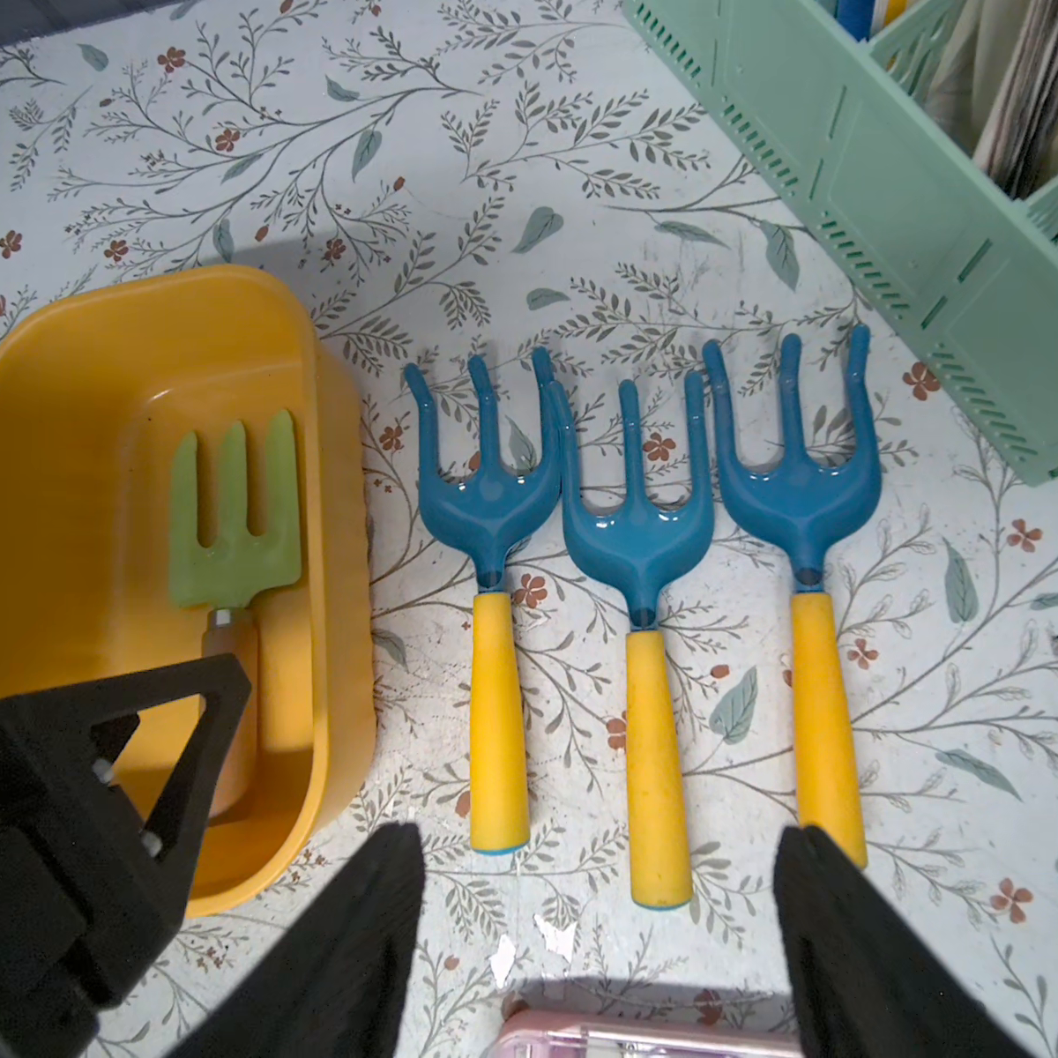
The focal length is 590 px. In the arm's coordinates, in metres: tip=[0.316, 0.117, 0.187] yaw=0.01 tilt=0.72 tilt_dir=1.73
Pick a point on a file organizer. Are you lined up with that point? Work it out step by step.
File organizer: pixel (927, 231)
Spot straight below the gripper: (658, 748)
Gap right in the picture ≈ 0.114 m
Gap up in the picture ≈ 0.193 m
Picture right, in the arm's axes = (cos(yaw), sin(yaw)) = (cos(0.01), sin(0.01)) = (1.000, 0.010)
Picture up, in the arm's axes = (-sin(yaw), cos(yaw)) = (-0.010, 1.000)
Move = gap right × picture right + gap up × picture up = 0.114 × (1.000, 0.010) + 0.193 × (-0.010, 1.000) = (0.112, 0.194) m
Target = tip + move = (0.316, 0.117) + (0.112, 0.194) = (0.428, 0.311) m
Distance to move = √(0.112² + 0.194²) = 0.224 m
Lined up (within 0.02 m)? 0.224 ≥ 0.02, so no
